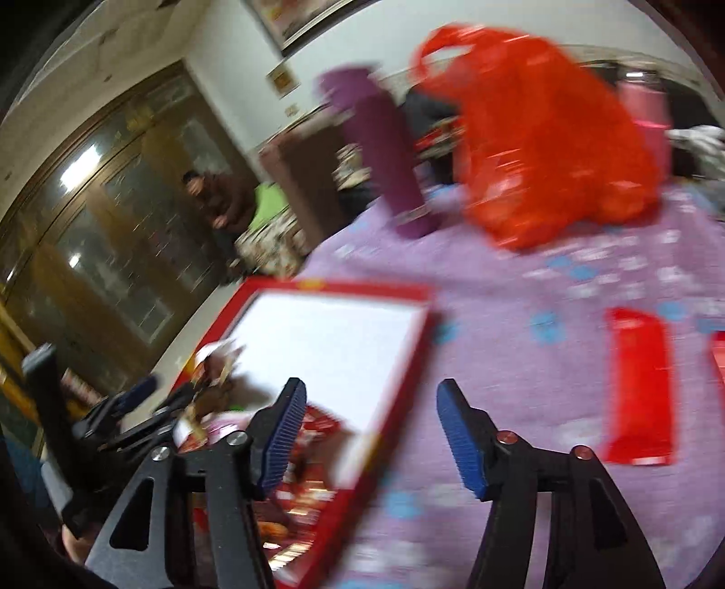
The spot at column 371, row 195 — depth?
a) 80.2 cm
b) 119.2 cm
b
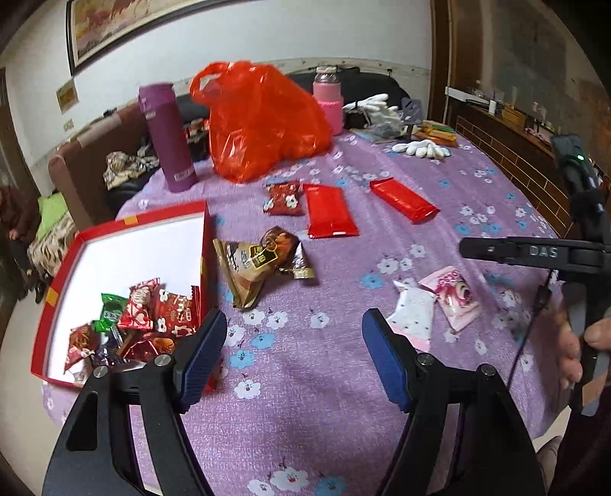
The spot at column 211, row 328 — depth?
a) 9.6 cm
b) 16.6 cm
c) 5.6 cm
a
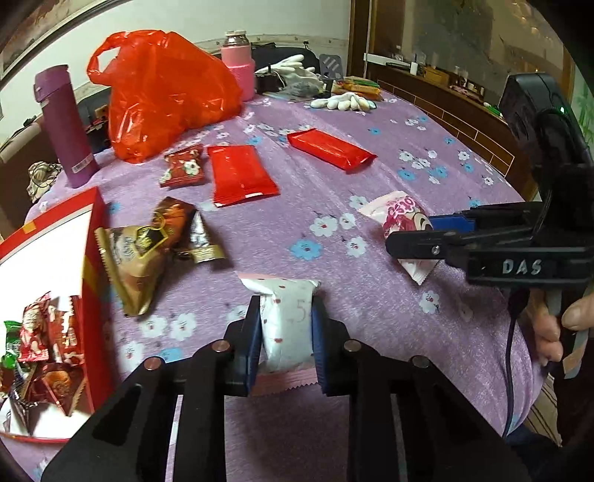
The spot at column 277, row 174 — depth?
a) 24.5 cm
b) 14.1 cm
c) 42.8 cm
a
